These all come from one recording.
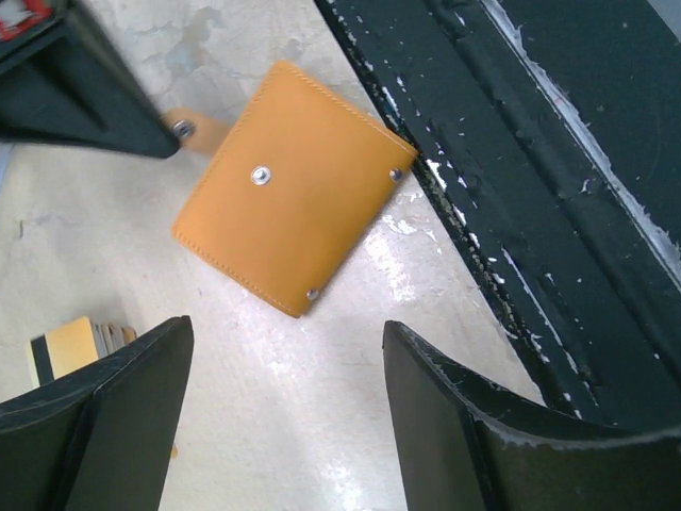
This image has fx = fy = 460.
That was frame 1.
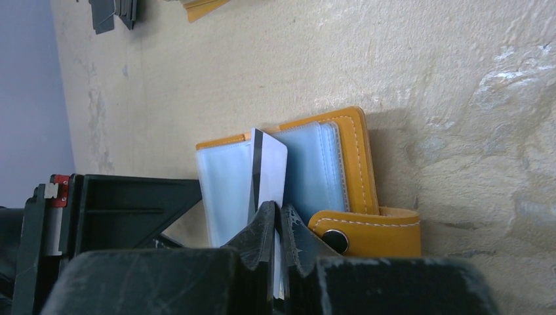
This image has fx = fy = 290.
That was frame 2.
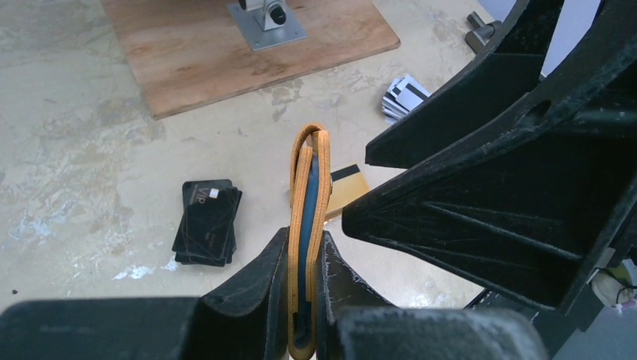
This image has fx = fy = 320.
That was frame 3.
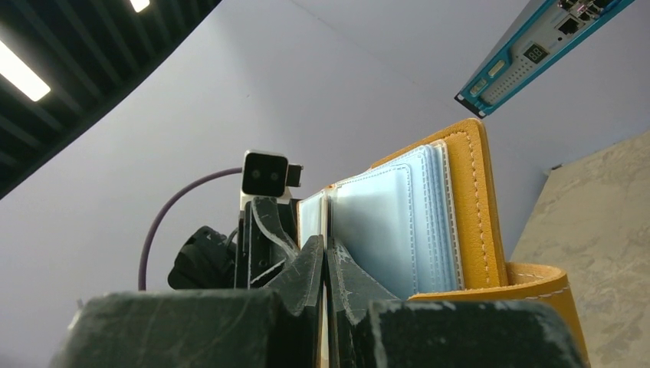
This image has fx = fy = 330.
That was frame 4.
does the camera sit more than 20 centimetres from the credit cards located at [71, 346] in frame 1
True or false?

True

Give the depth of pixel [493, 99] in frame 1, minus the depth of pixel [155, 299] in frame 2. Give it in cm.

19.0 centimetres

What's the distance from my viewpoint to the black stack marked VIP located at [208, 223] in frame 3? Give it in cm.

36.5 centimetres

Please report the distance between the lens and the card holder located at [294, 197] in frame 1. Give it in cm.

22.5 centimetres

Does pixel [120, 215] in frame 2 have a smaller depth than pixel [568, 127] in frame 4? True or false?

True

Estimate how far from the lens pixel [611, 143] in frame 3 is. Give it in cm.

8.5 centimetres

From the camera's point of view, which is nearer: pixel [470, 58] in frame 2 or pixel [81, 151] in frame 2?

Pixel [470, 58] in frame 2

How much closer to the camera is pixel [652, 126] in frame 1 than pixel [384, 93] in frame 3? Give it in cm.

35.0 centimetres

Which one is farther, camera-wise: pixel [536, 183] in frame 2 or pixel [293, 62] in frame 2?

Pixel [293, 62] in frame 2

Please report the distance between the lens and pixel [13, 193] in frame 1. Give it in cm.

31.7 centimetres

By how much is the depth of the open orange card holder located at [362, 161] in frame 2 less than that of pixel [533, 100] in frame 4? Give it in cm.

56.2 centimetres

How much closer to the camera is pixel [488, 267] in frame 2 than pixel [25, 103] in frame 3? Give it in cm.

29.5 centimetres

